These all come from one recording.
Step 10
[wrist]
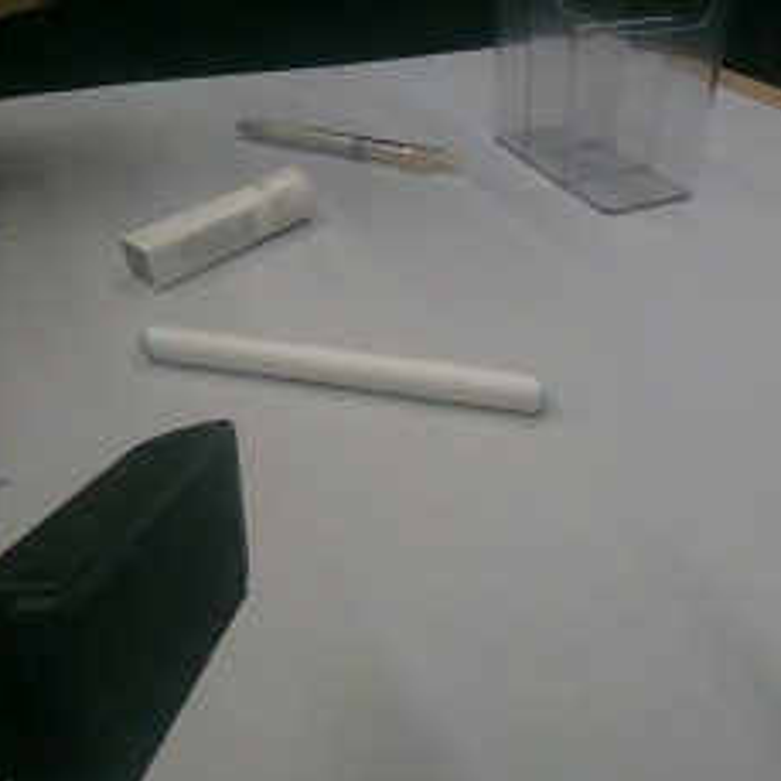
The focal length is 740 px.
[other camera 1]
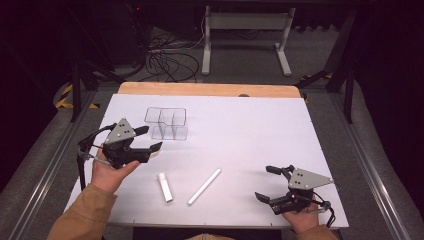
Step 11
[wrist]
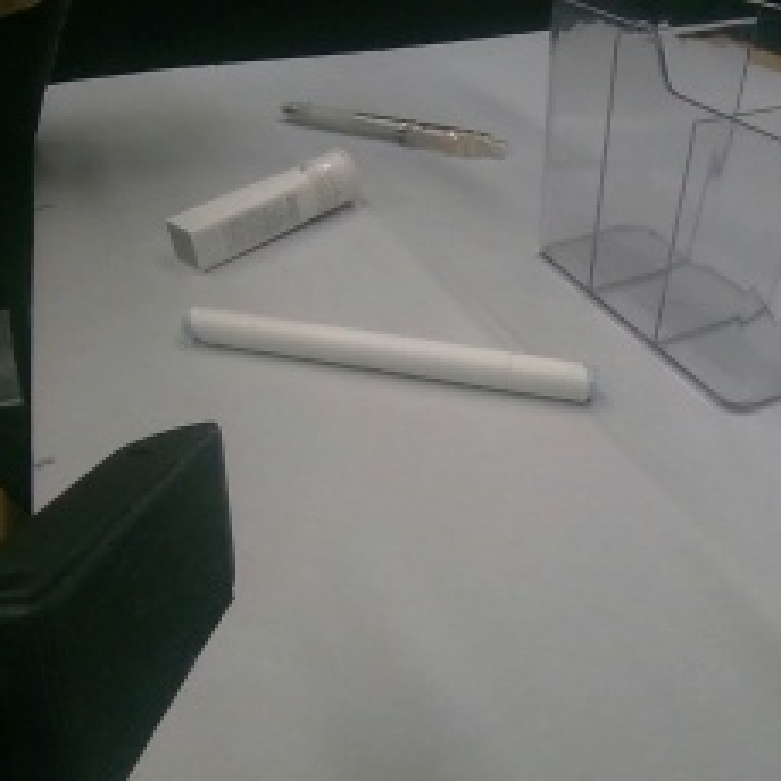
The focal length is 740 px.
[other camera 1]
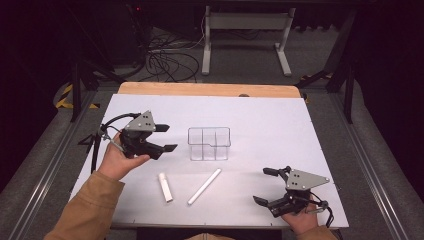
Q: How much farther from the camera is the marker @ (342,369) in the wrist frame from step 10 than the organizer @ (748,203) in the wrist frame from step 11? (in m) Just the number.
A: 0.05
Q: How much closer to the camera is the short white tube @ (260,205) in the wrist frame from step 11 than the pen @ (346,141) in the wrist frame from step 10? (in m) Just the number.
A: 0.11
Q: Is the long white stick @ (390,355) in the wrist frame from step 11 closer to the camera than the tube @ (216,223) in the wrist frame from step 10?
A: Yes
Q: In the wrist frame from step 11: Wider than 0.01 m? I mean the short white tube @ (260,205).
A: Yes
